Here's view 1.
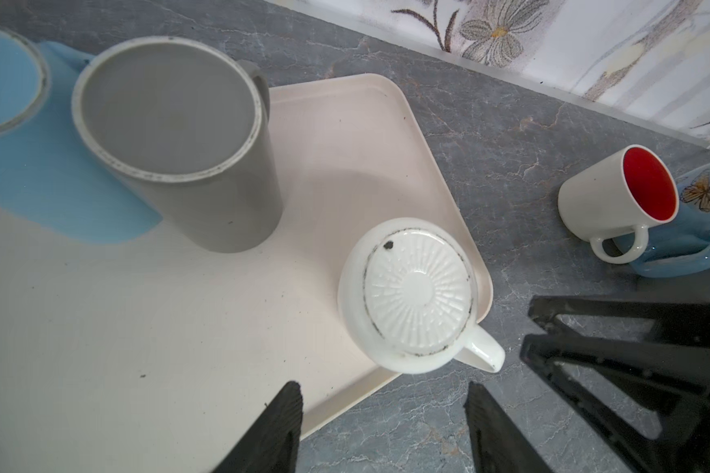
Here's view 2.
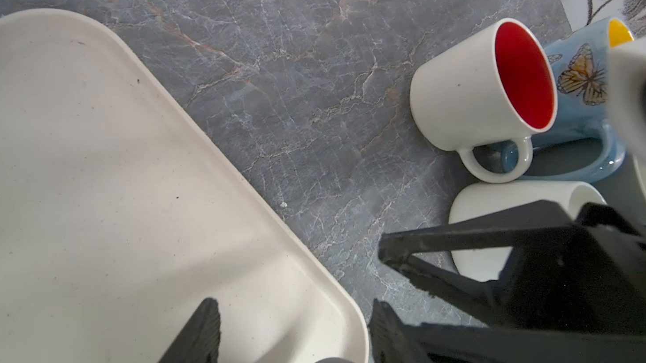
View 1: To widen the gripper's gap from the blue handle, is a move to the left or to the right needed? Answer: Left.
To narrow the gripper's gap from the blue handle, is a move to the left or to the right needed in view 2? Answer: Right.
